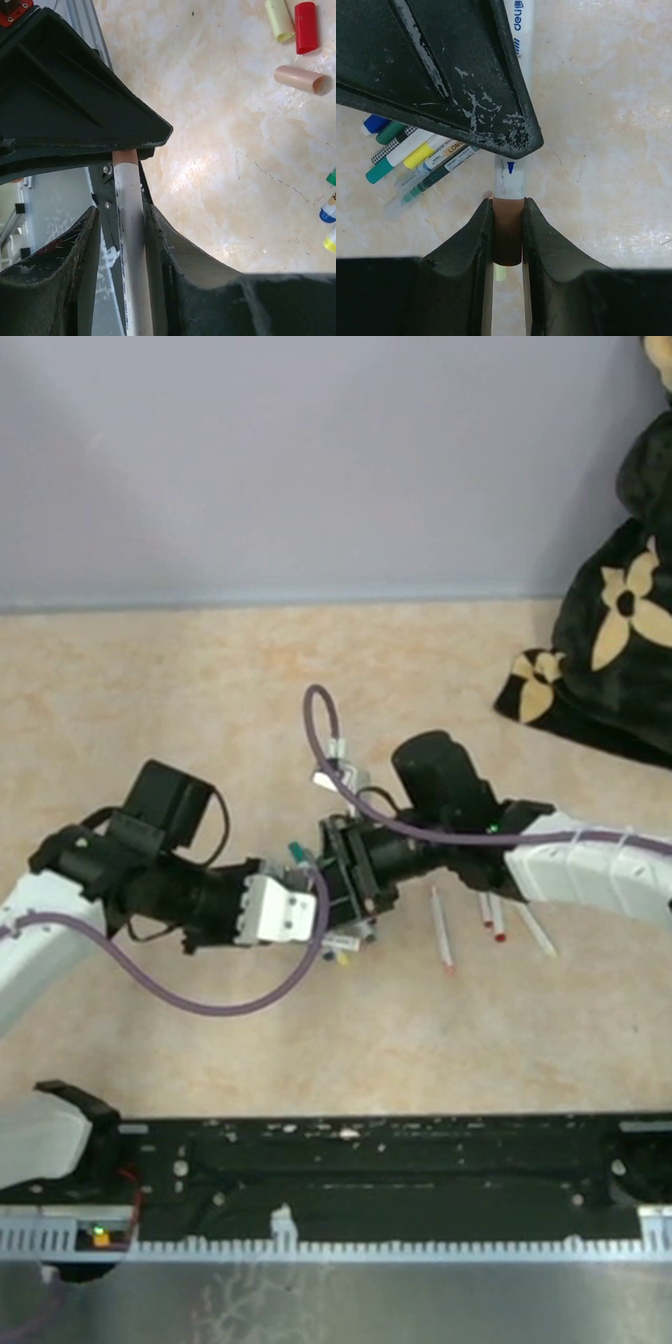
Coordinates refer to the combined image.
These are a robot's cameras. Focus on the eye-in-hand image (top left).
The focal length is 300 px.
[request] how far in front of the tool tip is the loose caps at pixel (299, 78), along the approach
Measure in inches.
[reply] 3.6 in
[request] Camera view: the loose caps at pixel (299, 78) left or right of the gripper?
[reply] right
